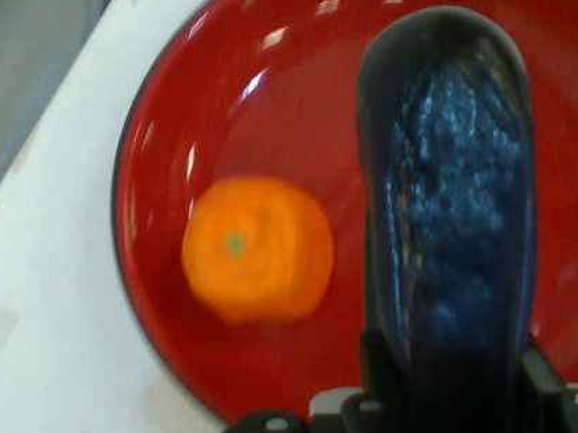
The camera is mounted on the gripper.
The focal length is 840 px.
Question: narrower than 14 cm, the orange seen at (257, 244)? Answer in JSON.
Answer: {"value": true}

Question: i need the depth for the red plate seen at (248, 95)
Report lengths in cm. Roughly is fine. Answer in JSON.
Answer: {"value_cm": 40}

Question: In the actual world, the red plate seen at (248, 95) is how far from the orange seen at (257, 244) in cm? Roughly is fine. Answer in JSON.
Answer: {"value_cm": 10}

